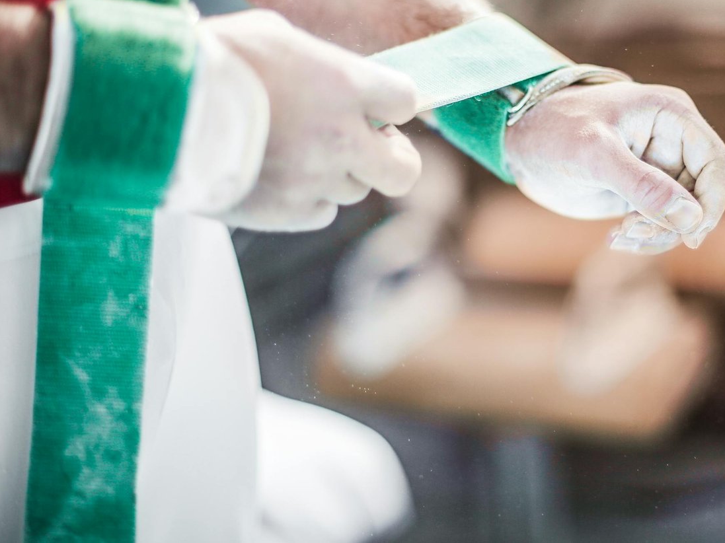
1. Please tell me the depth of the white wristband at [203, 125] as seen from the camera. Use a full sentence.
Measured from the camera, the white wristband at [203, 125] is 43.4 cm away.
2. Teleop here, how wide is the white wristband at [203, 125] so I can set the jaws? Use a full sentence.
The physical width of the white wristband at [203, 125] comes out to 8.4 cm.
